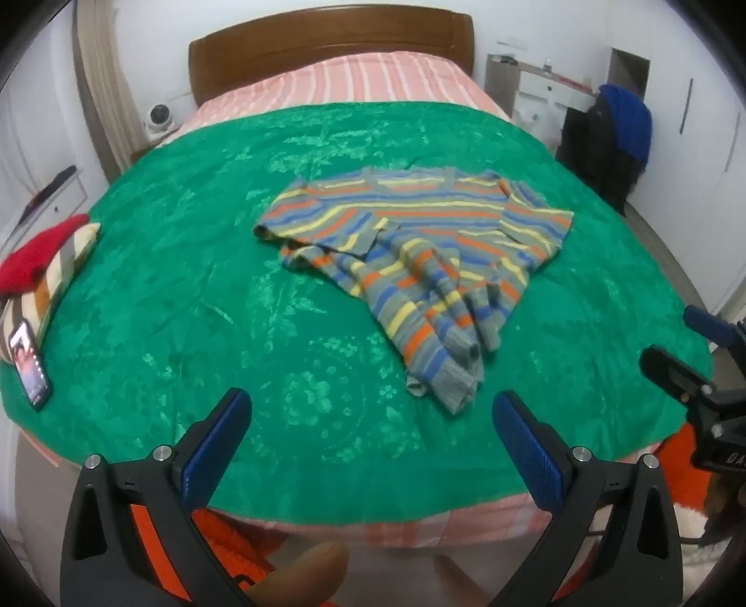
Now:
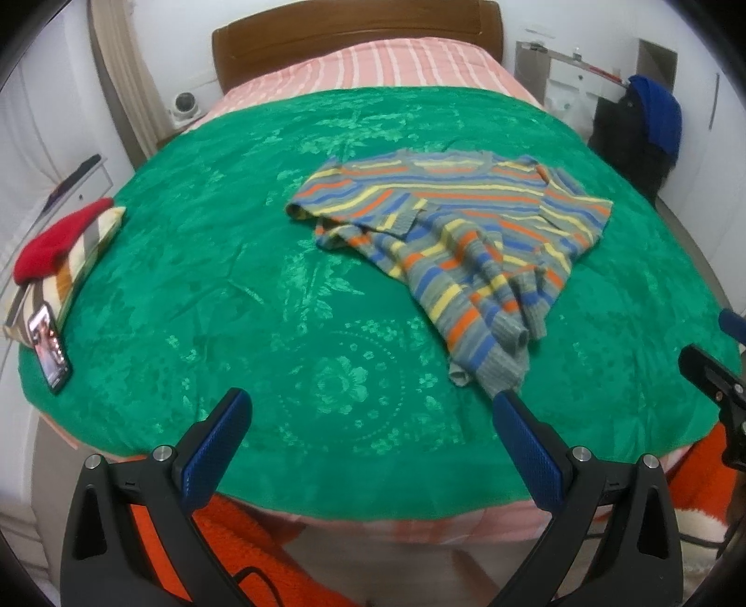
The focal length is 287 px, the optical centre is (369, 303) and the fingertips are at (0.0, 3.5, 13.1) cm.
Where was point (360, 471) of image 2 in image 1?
[329, 478]
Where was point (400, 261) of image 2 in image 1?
[359, 281]
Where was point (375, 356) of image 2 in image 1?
[337, 371]
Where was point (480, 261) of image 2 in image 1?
[435, 279]
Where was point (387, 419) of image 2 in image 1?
[351, 429]
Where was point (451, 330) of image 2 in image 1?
[406, 345]
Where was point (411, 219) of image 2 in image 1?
[372, 239]
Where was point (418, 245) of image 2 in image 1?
[377, 265]
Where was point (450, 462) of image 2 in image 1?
[413, 467]
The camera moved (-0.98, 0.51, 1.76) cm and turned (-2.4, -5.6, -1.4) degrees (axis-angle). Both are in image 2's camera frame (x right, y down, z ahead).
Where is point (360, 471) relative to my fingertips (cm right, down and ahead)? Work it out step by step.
Same point in image 1: (329, 478)
Lens distortion: too large to triangulate
Depth by eye ~ 18.8 cm
Right of the camera ~ -0.7 cm
Down from the camera ~ 12.5 cm
From the fingertips = (right, down, depth) - fingertips = (-0.7, 12.5, 18.8) - (0.0, 3.5, 13.1) = (-0.7, 9.0, 5.7) cm
If I closed now, would that point be between the fingertips? no
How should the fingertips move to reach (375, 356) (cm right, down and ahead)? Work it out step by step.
Same point in image 1: (337, 371)
Lens distortion: too large to triangulate
Depth by eye ~ 24.1 cm
Right of the camera = (x - centre x) * depth / focal length = (375 - 369) * 24.1 / 287 = 0.5 cm
Down from the camera = (y - centre y) * depth / focal length = (356 - 303) * 24.1 / 287 = 4.5 cm
From the fingertips = (right, down, depth) - fingertips = (0.5, 4.5, 24.1) - (0.0, 3.5, 13.1) = (0.5, 1.0, 11.0) cm
If I closed now, would that point be between the fingertips? no
